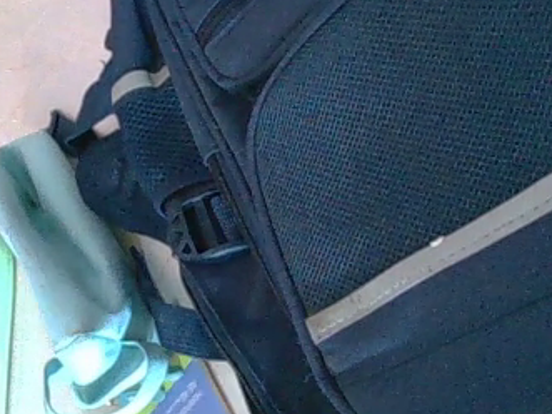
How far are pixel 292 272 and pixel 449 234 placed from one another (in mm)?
65

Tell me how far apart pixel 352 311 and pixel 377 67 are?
0.267ft

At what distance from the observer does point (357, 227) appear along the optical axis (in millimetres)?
219

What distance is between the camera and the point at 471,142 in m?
0.19

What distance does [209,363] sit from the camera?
1.158 ft

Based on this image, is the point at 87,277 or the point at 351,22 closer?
the point at 351,22

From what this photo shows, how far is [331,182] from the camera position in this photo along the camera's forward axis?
0.757ft

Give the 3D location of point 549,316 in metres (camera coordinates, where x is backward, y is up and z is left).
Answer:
(-0.168, -0.028, -0.069)

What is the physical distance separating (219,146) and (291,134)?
5.1 centimetres

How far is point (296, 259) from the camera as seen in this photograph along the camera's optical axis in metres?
0.24

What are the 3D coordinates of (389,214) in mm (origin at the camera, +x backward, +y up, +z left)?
(-211, -3, -36)

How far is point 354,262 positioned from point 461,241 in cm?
4.0

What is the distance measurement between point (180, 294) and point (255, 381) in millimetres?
123

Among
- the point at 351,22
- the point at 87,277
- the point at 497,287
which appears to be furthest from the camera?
the point at 87,277

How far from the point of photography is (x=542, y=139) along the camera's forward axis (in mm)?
178

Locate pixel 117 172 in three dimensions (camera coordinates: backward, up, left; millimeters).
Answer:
(-386, 20, 94)

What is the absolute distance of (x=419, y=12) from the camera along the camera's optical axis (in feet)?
0.70

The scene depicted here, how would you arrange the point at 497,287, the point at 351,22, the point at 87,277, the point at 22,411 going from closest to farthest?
the point at 497,287
the point at 351,22
the point at 87,277
the point at 22,411

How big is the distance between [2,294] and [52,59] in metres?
0.19

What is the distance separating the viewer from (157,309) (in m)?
0.34

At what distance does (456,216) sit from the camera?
0.19 metres

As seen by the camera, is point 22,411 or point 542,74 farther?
point 22,411
